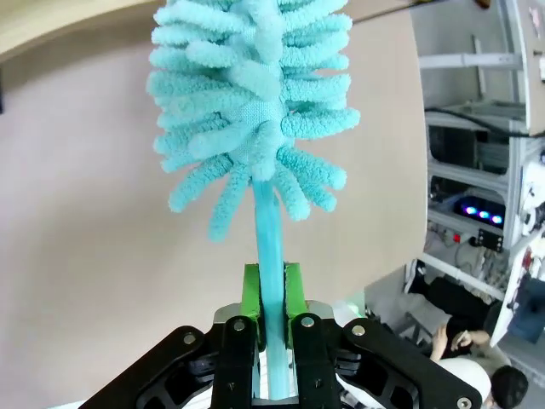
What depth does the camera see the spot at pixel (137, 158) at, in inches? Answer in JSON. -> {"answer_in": 11.8}
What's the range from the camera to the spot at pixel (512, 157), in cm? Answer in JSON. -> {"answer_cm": 101.9}
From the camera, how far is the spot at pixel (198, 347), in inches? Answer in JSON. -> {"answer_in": 3.8}
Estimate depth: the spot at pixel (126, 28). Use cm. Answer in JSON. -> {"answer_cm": 25.5}
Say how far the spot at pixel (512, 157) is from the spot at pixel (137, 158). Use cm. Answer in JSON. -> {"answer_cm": 136.7}
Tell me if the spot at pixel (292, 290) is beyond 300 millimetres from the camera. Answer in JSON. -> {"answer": false}
